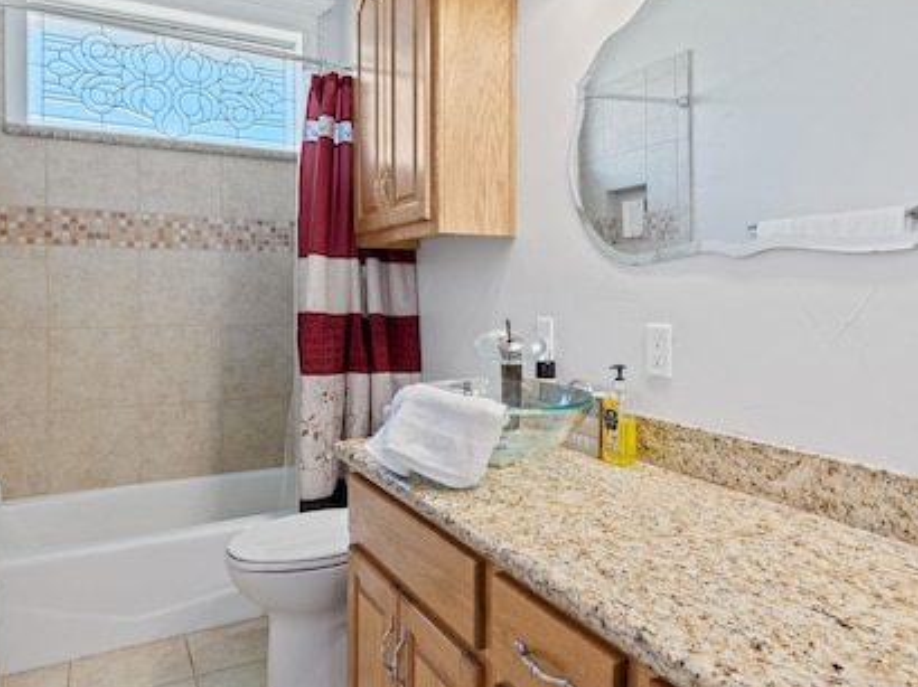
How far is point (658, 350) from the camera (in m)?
1.443
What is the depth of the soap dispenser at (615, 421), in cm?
144.7
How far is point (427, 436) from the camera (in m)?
1.219
